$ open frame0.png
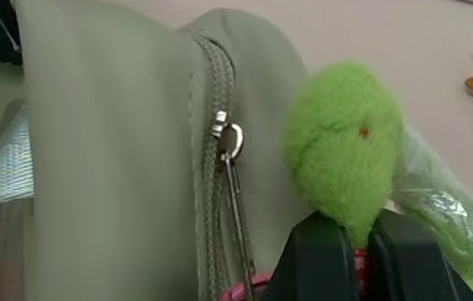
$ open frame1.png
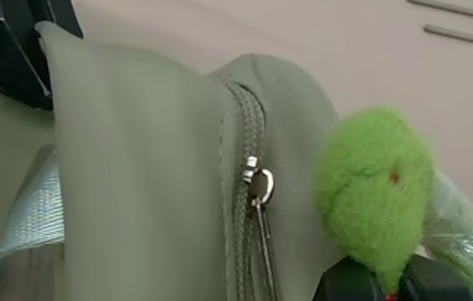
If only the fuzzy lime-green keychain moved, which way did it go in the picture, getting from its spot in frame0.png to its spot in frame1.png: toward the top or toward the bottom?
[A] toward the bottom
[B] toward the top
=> A
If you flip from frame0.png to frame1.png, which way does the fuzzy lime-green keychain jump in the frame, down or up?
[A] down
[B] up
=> A
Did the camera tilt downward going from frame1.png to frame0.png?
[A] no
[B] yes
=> B
